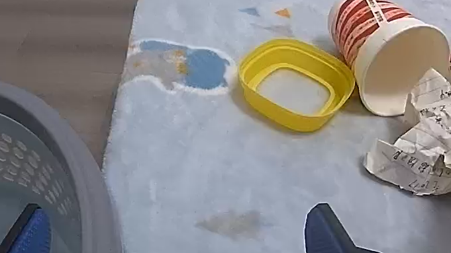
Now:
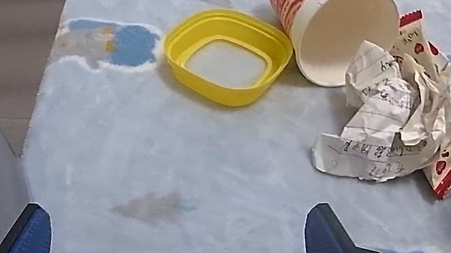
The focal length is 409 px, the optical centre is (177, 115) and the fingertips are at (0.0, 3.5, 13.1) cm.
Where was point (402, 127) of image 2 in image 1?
[447, 152]
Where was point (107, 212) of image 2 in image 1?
[192, 227]
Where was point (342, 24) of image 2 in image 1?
[402, 60]
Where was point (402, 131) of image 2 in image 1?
[446, 155]
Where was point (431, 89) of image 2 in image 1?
out of view
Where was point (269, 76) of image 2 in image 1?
[333, 105]
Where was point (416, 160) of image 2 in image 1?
out of view
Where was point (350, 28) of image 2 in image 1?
[408, 62]
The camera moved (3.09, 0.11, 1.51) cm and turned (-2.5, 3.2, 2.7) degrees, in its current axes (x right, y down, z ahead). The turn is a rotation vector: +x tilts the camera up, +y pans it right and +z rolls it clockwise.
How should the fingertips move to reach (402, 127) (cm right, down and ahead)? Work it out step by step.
Same point in image 1: (447, 152)
Lens distortion: too large to triangulate
Estimated depth ≈ 18.8 cm
Right of the camera ≈ 11.6 cm
Down from the camera ≈ 0.7 cm
Offset = (right, down, depth) - fingertips = (11.6, 0.7, 18.8) - (0.0, 3.5, 13.1) = (11.6, -2.8, 5.7) cm
Is that point where the fingertips would close? no
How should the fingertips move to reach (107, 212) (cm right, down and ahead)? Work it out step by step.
Same point in image 1: (192, 227)
Lens distortion: small
Corrected for the turn = (192, 227) rotated by (2.5, -3.2, -2.7) degrees = (174, 208)
Shift in x = 174 - 107 = 67 px
Pixels from centre = 174 - 177 = -3 px
Depth = (focal length · move right - pixels from centre · move ahead) / shift = (409 · 3.09 - (-3) · 1.51) / 67 = (1263.81 - (-4.53)) / 67 = 1268.34 / 67 = 18.9 cm
Right of the camera ≈ -3.3 cm
Down from the camera ≈ 4.6 cm
Offset = (right, down, depth) - fingertips = (-3.3, 4.6, 18.9) - (0.0, 3.5, 13.1) = (-3.3, 1.1, 5.8) cm
Is that point where the fingertips would close? no
